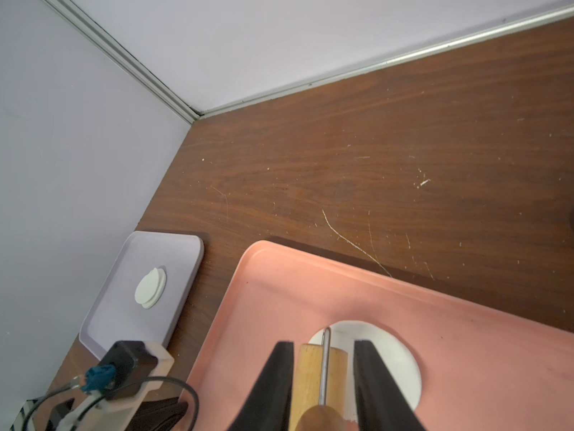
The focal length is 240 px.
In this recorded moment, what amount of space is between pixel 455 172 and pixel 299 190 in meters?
0.20

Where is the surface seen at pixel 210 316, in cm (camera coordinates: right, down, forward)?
(-10.8, 13.6, 35.8)

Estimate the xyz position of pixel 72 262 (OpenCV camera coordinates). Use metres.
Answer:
(-0.485, 0.102, 0.607)

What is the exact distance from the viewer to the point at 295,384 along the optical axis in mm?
102

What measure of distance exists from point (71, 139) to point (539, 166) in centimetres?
82.2

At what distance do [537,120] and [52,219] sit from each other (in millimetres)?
844

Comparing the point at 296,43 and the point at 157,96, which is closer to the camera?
the point at 296,43

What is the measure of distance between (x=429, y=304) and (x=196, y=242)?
0.38 meters

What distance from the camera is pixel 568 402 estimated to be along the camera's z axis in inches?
5.17

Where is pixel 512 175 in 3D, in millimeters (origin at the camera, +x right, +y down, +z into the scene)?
(214, -35, 207)

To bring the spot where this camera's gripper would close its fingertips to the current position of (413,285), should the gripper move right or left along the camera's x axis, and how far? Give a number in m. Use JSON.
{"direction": "right", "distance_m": 0.110}

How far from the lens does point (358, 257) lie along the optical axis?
10.31 inches

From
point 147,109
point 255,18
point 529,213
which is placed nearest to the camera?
point 529,213

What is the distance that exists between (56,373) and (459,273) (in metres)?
0.81

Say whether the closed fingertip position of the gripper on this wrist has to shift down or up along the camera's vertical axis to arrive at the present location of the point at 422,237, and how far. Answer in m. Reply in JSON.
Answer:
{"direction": "up", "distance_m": 0.031}

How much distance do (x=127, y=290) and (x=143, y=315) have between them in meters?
0.11

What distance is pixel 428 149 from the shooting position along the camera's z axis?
0.27 metres

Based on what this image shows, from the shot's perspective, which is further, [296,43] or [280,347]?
[296,43]

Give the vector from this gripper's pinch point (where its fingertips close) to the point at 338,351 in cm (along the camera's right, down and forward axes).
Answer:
(1.5, 1.1, 2.4)

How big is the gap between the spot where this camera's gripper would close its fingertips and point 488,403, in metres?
0.16

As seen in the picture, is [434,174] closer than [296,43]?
Yes

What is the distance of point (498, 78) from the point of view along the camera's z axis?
25.8cm

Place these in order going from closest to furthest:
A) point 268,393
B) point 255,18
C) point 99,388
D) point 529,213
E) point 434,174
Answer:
point 268,393
point 529,213
point 99,388
point 434,174
point 255,18

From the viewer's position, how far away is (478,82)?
0.27 m

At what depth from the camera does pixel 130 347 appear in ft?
0.76

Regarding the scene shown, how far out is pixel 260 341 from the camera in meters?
0.29

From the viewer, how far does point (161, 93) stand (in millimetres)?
699
